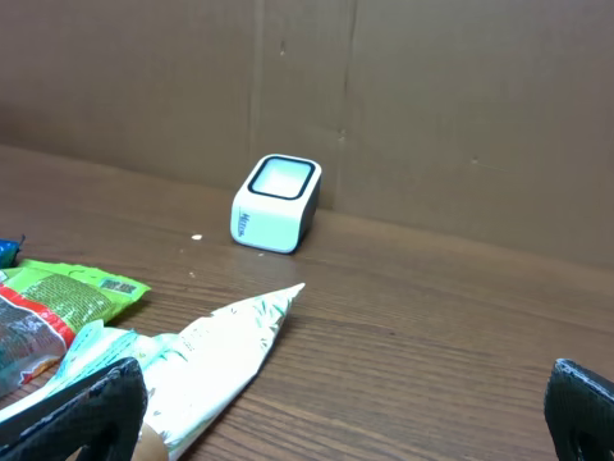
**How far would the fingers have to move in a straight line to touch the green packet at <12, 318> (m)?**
0.337 meters.

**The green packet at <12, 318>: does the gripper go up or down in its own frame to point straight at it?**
Down.

